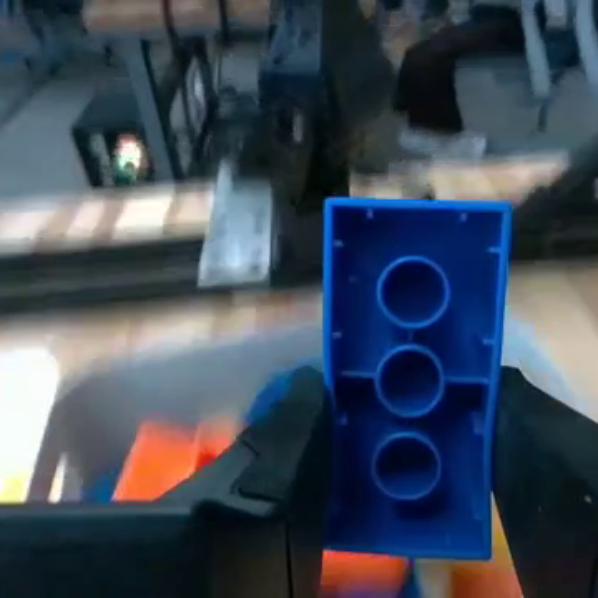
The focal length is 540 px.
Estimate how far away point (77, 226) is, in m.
0.481
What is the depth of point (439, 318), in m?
0.097
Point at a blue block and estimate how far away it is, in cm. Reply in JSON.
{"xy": [412, 251], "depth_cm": 9.7}
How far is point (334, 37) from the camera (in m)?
0.298
